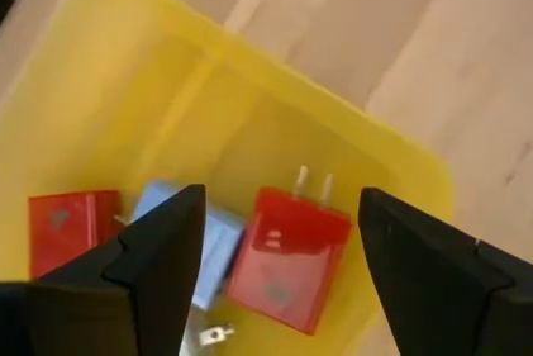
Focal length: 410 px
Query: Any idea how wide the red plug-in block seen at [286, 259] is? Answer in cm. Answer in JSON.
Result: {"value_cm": 4.3}
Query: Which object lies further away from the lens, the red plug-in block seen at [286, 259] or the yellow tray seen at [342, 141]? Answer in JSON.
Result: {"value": "yellow tray"}
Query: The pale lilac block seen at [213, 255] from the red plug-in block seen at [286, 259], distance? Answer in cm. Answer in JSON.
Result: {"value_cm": 3.5}
